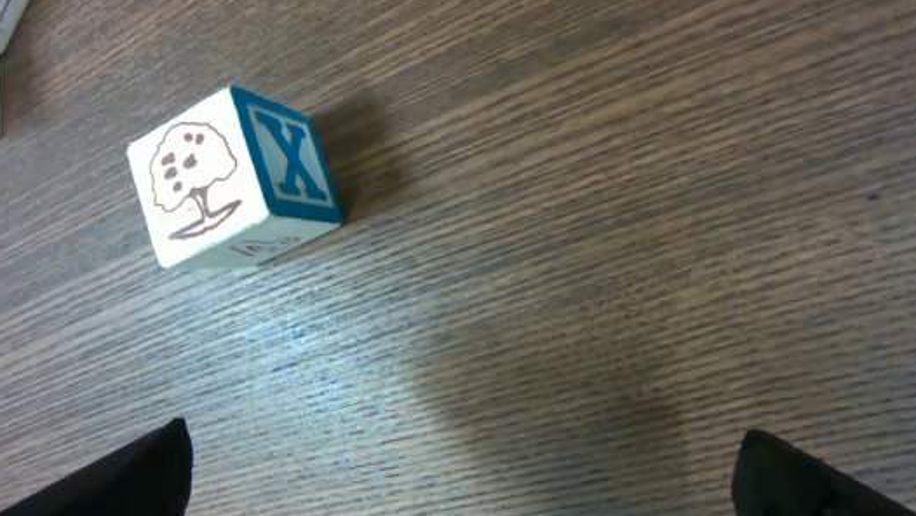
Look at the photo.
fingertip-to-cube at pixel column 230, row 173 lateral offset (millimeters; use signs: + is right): -48
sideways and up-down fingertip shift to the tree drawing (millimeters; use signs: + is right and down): (-57, -39)
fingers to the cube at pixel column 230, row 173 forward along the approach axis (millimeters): 39
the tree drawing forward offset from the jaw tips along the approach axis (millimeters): 43
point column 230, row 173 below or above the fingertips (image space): above
